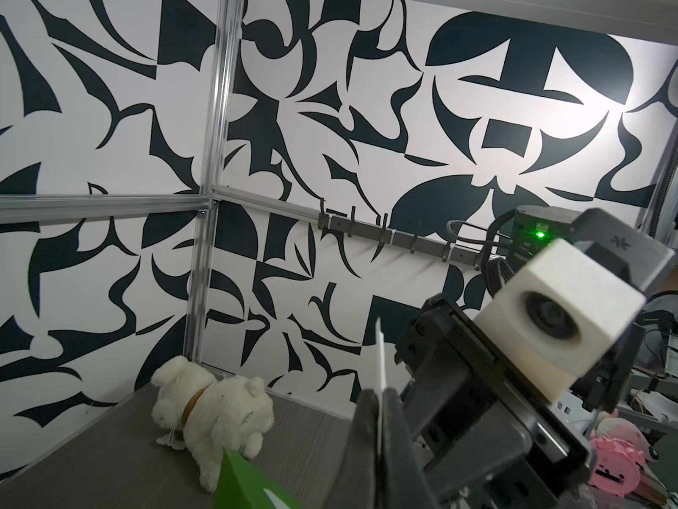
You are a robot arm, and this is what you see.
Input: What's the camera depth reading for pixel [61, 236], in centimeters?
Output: It's about 53.6 cm away.
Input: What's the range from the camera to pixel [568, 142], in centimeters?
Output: I'd say 54.6 cm.
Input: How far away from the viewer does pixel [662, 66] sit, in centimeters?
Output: Close to 46.9 cm.
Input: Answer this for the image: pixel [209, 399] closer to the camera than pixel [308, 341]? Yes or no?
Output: Yes
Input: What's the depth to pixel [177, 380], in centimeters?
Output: 61.5 cm or so.
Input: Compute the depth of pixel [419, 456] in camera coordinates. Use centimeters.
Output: The camera is 14.3 cm from pixel [419, 456].
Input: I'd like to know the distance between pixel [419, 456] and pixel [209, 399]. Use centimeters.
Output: I get 55.0 cm.
